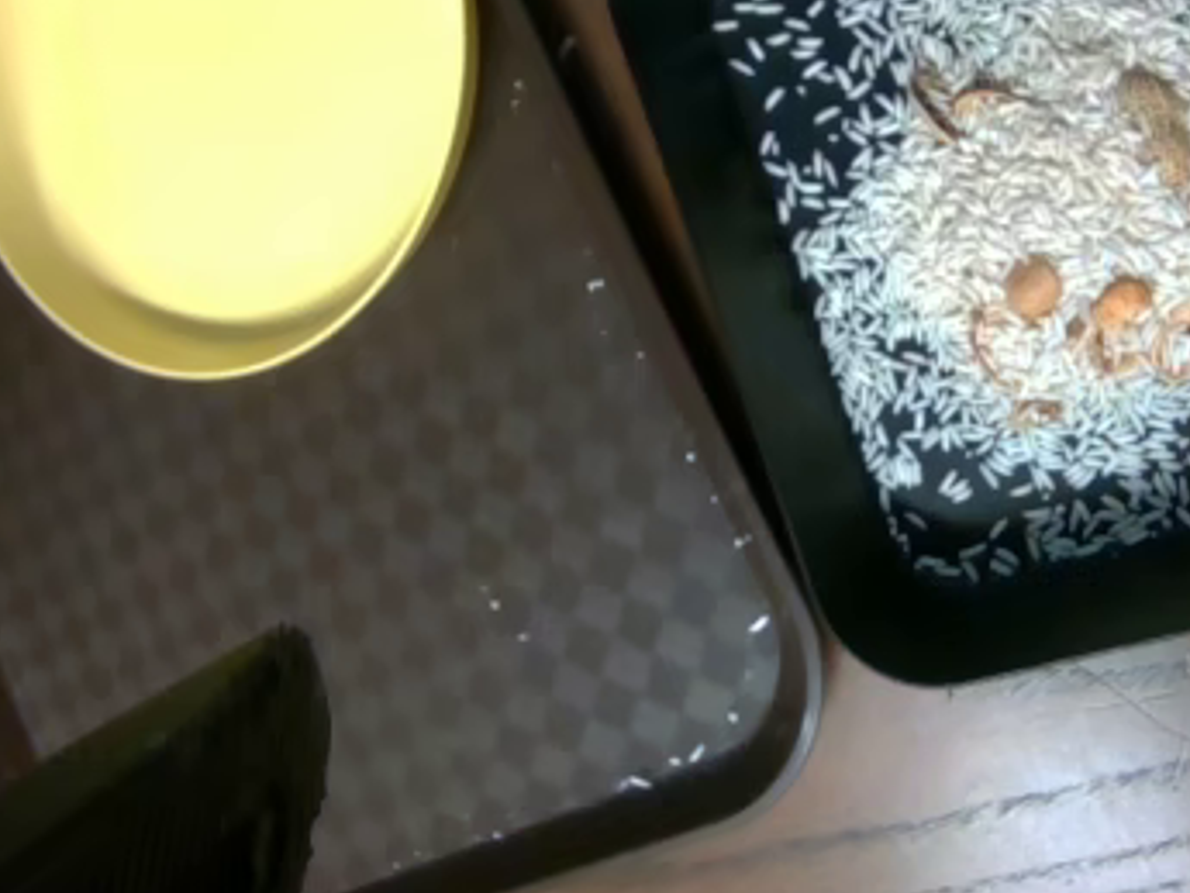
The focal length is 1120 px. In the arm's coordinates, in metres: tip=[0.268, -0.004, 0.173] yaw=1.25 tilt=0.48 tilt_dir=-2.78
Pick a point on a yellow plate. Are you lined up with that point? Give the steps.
Yellow plate: at (208, 36)
Going straight down, the gripper lands at: (1004, 424)
Offset right in the image ~ -0.234 m
Offset up in the image ~ 0.105 m
Image right, in the arm's axes = (cos(yaw), sin(yaw)) = (cos(1.25), sin(1.25)) = (0.315, 0.949)
Image up, in the arm's axes = (-sin(yaw), cos(yaw)) = (-0.949, 0.315)
Move = offset right * image right + offset up * image up = -0.234 * (0.315, 0.949) + 0.105 * (-0.949, 0.315) = (-0.173, -0.189) m
Target = tip + move = (0.268, -0.004) + (-0.173, -0.189) = (0.095, -0.193) m
Length of the move = sqrt((-0.173)**2 + (-0.189)**2) = 0.256 m
Lined up (within 0.02 m)? 0.256 >= 0.02, so no
